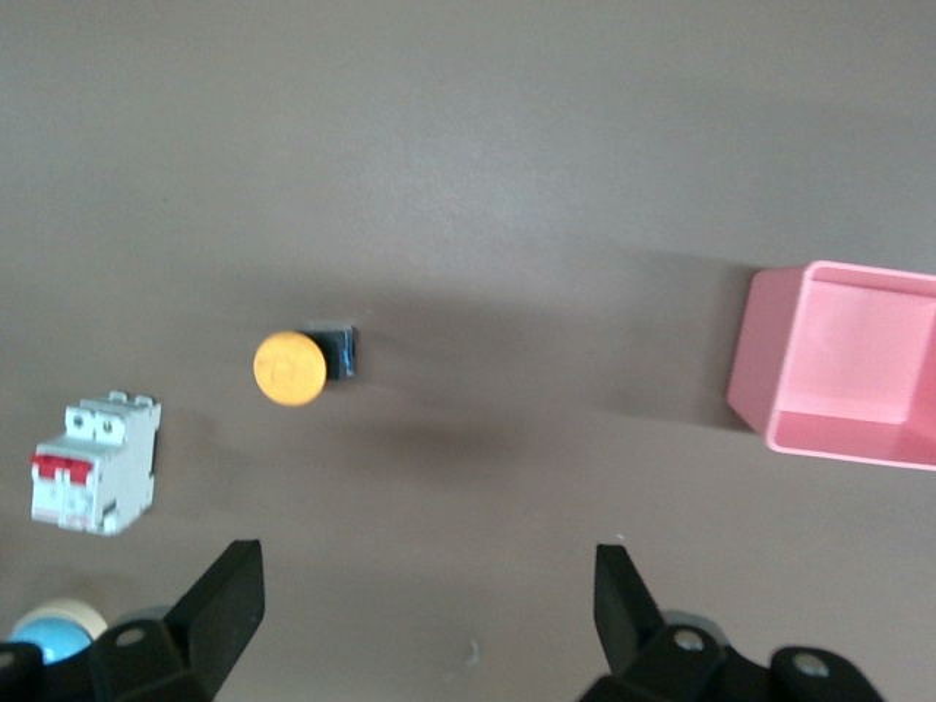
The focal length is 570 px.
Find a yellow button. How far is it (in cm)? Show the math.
Pixel: (290, 372)
Edges: (289, 332), (289, 405)
Span in pixels = 405 − 332 = 73 px
Physical span ≈ 3.9 cm
Distance from the camera = focal length × physical span / span in pixels = 570 × 3.9 / 73 = 30.5 cm
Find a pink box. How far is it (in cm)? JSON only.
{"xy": [834, 373], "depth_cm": 38.6}
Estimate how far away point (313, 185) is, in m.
0.357
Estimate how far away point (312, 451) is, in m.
0.386
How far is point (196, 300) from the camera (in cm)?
36.7
